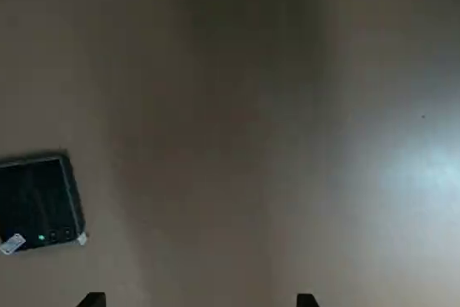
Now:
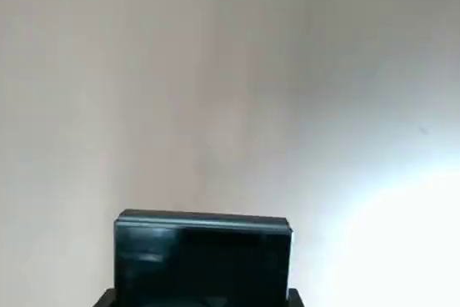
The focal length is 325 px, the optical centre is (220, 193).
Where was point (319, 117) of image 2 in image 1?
[364, 150]
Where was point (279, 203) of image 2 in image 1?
[352, 219]
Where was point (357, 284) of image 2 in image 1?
[422, 257]
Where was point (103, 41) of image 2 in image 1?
[201, 151]
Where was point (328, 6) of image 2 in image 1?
[349, 70]
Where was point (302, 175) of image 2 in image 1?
[363, 194]
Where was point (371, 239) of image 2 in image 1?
[424, 221]
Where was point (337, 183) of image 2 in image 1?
[389, 191]
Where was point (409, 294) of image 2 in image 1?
out of view
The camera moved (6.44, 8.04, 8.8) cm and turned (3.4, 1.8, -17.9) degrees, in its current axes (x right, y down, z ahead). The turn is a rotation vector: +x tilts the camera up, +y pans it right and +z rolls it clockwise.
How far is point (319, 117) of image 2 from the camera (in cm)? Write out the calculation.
Match in image 1: (364, 150)
Lens distortion: small
With the camera's turn undone = (364, 150) rotated by (-3.4, -1.8, 17.9) degrees = (355, 214)
Shift in y = 214 - 117 = 97 px
Pixels from centre = 214 - 193 = 21 px
Depth = (focal length · move down - pixels from centre · move ahead) / shift = (325 · 8.04 - 21 · 8.8) / 97 = (2613 - 184.8) / 97 = 2428.2 / 97 = 25.0 cm
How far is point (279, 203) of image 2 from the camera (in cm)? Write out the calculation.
Match in image 1: (352, 219)
Lens distortion: small
With the camera's turn undone = (352, 219) rotated by (-3.4, -1.8, 17.9) degrees = (324, 276)
Shift in y = 276 - 203 = 73 px
Pixels from centre = 276 - 193 = 83 px
Depth = (focal length · move down - pixels from centre · move ahead) / shift = (325 · 8.04 - 83 · 8.8) / 73 = (2613 - 730.4) / 73 = 1882.6 / 73 = 25.8 cm
